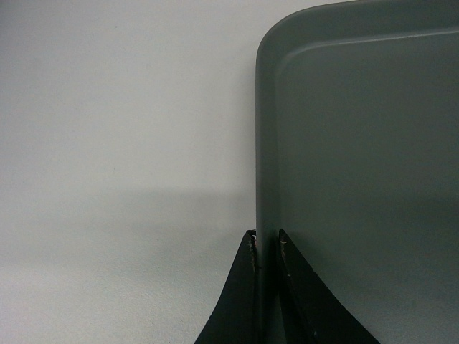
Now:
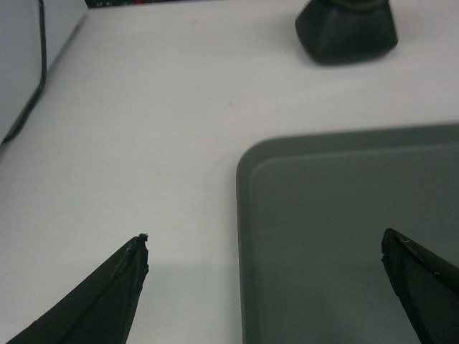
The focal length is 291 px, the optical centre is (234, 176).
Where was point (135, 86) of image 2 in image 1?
out of view
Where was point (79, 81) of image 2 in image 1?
out of view
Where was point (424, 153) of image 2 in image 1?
out of view
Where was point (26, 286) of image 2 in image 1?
out of view
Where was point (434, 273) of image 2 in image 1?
on the gripper
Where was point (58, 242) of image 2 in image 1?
[31, 154]
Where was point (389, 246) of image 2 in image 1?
on the gripper
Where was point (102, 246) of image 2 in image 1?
[83, 160]
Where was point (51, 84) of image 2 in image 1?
out of view
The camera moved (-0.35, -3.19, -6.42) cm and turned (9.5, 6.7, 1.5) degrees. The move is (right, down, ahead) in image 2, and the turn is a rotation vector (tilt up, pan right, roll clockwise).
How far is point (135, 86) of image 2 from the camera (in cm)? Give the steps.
Same point in image 1: out of view, so can't triangulate
Estimated depth ~ 32.6 cm
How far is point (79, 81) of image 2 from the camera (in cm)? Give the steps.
Same point in image 1: out of view, so can't triangulate
Estimated depth ~ 34.0 cm
